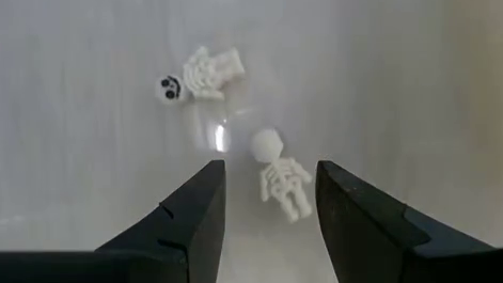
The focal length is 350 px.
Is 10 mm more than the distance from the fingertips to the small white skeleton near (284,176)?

no

